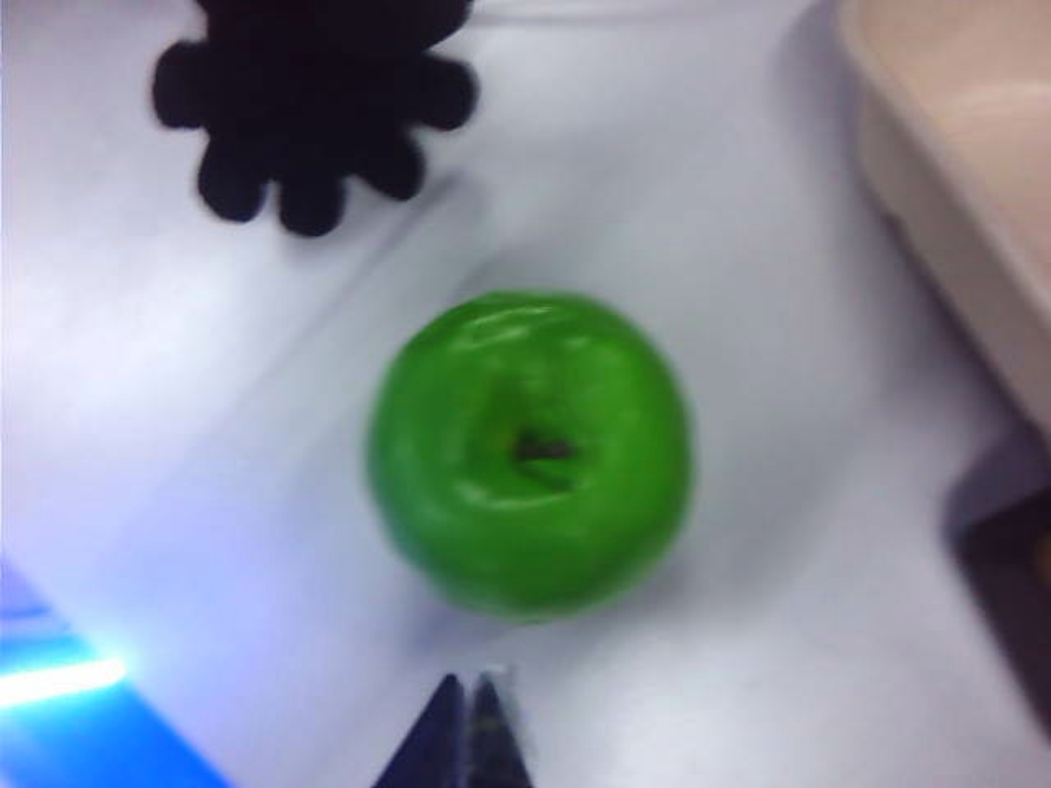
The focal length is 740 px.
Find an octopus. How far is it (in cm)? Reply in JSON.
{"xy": [312, 107], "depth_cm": 21.4}
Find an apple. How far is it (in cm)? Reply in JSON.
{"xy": [529, 452], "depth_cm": 16.6}
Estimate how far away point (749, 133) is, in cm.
24.3
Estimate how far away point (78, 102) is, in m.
0.251
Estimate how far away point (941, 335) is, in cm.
23.0
